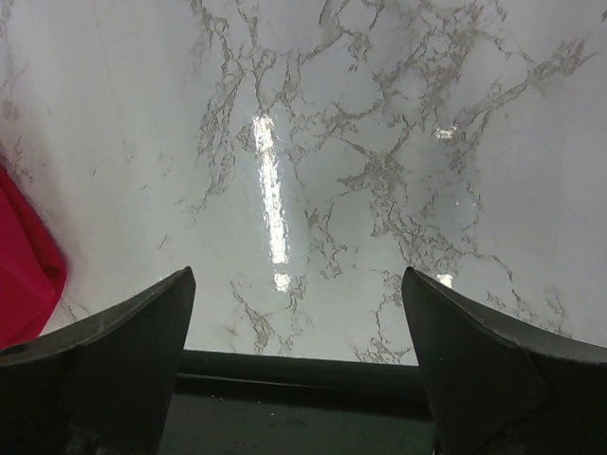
* **the red cloth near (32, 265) left-right relation to gripper:** Left.
* **the red cloth axial distance ahead of gripper:** 0.062 meters.
